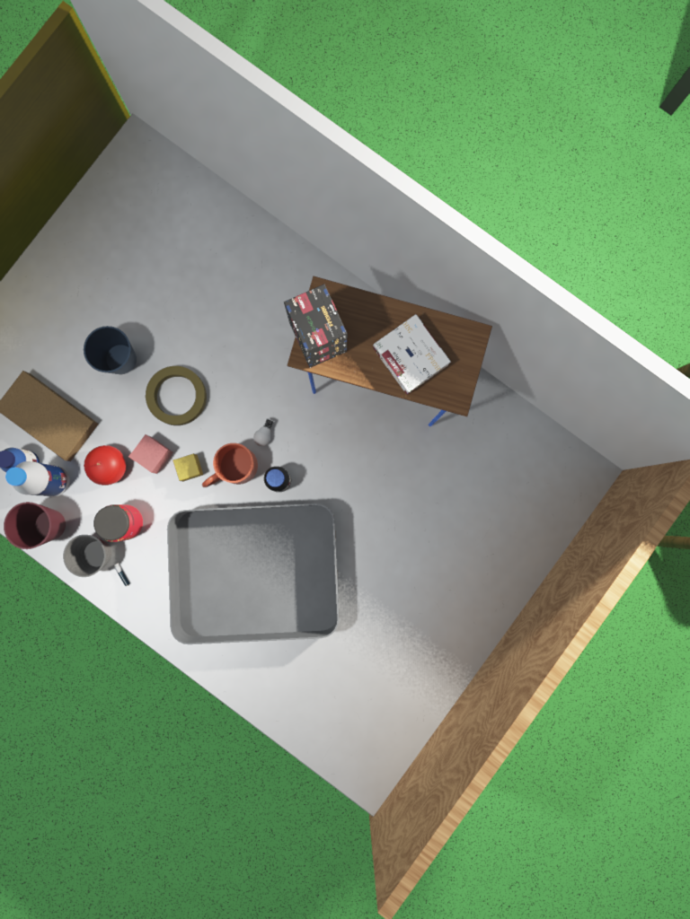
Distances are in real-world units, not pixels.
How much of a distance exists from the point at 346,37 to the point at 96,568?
160.4 cm

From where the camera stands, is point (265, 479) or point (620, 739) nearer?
point (265, 479)

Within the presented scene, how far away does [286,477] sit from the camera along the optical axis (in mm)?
1449

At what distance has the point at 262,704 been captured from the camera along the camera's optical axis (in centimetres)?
149.3

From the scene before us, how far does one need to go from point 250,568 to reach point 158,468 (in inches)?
9.73

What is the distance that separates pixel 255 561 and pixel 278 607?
0.09 m

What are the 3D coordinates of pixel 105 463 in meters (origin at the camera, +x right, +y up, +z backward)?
(-0.423, -0.007, -1.456)

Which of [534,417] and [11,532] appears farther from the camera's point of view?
[534,417]

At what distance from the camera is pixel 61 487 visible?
1485mm

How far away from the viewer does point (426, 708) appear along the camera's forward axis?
1.49 meters

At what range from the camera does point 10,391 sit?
149.4 centimetres

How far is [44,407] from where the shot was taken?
1492 mm

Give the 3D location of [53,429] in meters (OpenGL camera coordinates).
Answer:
(-0.527, 0.054, -1.489)

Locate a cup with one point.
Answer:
(86, 555)

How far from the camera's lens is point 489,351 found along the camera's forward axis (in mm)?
1416

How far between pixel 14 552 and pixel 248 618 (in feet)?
3.06

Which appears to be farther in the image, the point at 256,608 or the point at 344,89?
the point at 344,89

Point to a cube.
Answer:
[151, 454]

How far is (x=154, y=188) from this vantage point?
1.56 m
